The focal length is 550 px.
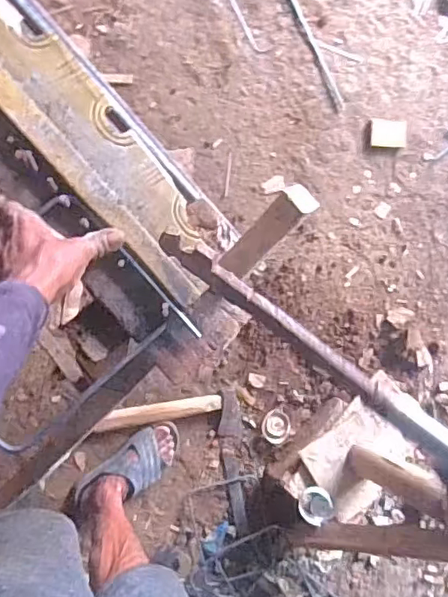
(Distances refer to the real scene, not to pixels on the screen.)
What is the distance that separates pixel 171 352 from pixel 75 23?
106.6cm

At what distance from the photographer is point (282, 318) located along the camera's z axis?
18.15 inches

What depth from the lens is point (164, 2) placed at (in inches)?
52.22

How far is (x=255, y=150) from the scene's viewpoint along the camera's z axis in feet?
4.439

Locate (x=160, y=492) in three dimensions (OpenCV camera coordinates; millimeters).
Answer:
(-156, 477, 1375)

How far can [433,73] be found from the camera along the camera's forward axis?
4.822ft

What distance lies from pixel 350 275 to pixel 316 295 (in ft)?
0.355

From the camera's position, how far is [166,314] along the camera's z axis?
556mm

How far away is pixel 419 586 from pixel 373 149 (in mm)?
1181

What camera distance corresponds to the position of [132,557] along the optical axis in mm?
978

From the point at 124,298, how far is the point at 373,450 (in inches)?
34.89

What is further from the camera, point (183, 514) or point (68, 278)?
point (183, 514)

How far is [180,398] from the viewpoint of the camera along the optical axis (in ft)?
4.395

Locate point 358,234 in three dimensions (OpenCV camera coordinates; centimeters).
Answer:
(34.8, -16.5, 141.8)

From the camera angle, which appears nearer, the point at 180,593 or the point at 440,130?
the point at 180,593

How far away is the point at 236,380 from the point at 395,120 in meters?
0.790

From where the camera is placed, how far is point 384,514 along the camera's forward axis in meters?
1.454

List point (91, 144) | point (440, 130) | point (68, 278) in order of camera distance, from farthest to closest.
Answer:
point (440, 130) → point (91, 144) → point (68, 278)

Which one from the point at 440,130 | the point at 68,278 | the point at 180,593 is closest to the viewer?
the point at 68,278

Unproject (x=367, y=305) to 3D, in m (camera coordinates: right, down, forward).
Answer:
(0.374, 0.017, 1.434)

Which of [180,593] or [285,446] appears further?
[285,446]

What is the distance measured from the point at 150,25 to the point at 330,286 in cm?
78.9

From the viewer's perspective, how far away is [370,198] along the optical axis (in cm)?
142.5
